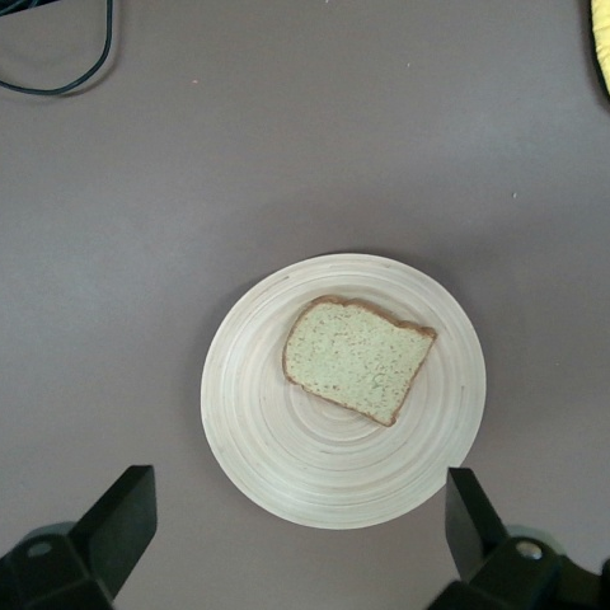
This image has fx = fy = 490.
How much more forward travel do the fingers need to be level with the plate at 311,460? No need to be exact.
37 cm

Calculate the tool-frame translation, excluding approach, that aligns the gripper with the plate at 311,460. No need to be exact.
1 cm to the left; 14 cm down

